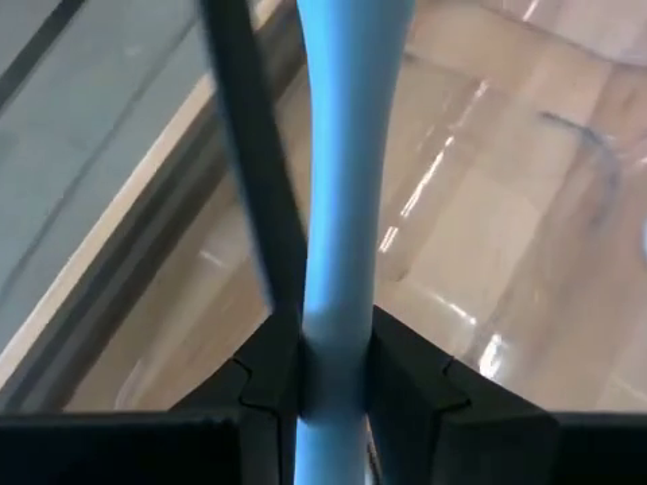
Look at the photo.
Tell me the distance between pixel [417, 451] and the blue handle located at [336, 202]. (Unit: millimetres) Answer in JSON.
Answer:
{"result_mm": 44}
Tell me: the black handle located at [252, 175] or the blue handle located at [336, 202], which is nearer the camera? Answer in JSON.
Answer:
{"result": "blue handle"}
Tell me which of pixel [134, 326] and pixel [417, 451] is more distant from the lens. Answer in JSON.
Answer:
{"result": "pixel [134, 326]"}
Please tell me the depth of pixel [607, 341] as seen from the camera. (Unit: millimetres) Answer in JSON.
Answer:
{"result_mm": 184}
How far is pixel [92, 30] from me, looking through this camera in millimetres? Answer in JSON.
Answer:
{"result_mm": 1297}
